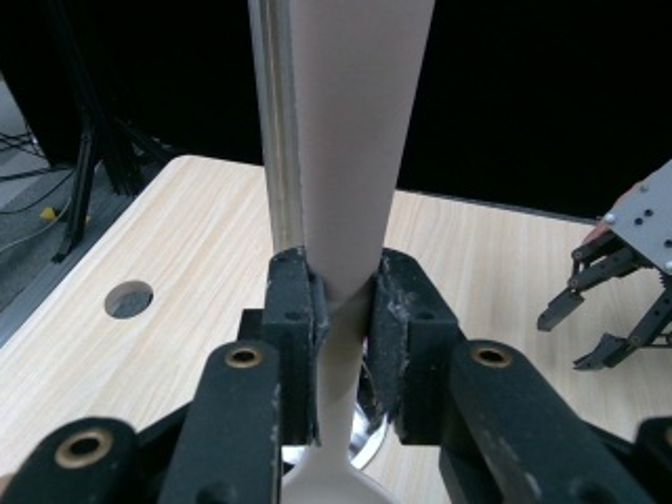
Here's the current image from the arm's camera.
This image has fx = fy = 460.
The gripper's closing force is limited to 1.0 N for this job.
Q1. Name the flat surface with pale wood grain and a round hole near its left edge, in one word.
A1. Table

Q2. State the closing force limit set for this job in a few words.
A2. 1.0 N

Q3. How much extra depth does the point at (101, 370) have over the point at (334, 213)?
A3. 12.3 inches

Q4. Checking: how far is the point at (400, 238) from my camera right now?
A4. 20.3 inches

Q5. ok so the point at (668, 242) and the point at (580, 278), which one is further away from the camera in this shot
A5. the point at (580, 278)

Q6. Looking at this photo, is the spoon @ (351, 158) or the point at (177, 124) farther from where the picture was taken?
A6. the point at (177, 124)

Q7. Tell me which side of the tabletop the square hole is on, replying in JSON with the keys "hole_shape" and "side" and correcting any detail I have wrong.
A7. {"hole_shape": "round, not square", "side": "left"}

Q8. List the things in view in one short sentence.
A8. A black gripper holds a pale utensil over a wooden table with a shiny metal object, with another robot gripper at the right and cables on the floor at the left.

